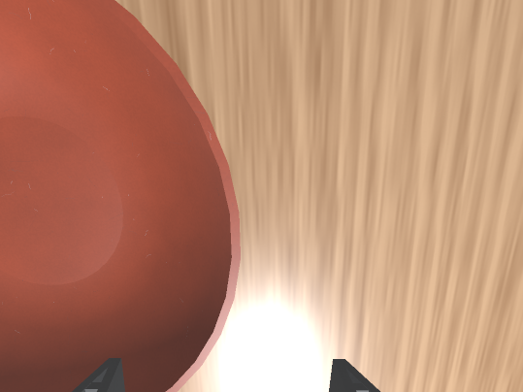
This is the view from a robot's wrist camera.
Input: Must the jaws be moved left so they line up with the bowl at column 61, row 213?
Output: yes
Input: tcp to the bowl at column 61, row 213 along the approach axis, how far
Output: 6.0 centimeters
